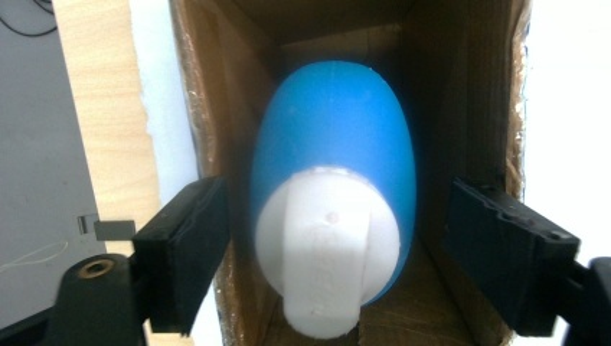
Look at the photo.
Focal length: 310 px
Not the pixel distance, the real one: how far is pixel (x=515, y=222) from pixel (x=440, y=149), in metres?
0.084 metres
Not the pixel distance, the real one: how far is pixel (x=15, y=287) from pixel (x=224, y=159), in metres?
1.519 metres
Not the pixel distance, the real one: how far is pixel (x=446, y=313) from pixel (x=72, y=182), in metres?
1.235 metres
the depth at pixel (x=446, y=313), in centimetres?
12.4 centimetres
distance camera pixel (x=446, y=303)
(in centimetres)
12.7 centimetres
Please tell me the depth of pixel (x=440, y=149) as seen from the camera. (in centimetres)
14.5 centimetres
